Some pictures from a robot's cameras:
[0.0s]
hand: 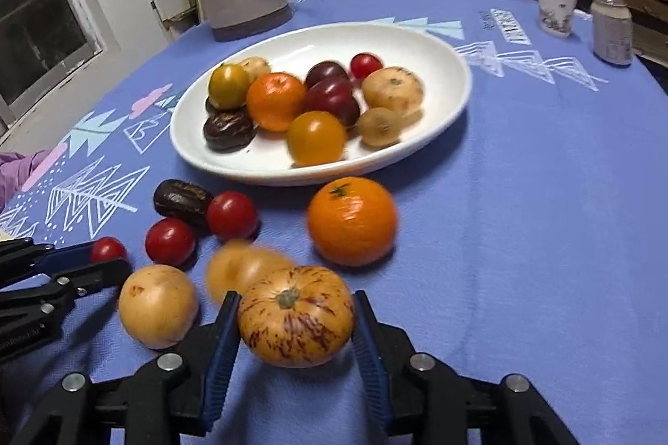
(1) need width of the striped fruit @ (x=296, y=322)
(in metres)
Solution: approx. 0.040m
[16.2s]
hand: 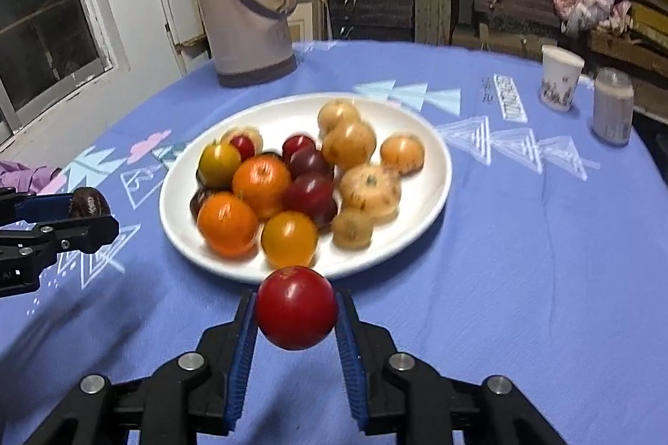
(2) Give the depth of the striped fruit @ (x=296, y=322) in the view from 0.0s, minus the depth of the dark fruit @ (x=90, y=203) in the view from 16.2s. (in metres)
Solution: -0.072m
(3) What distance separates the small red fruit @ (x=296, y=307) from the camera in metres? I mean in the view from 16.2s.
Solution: approx. 0.104m
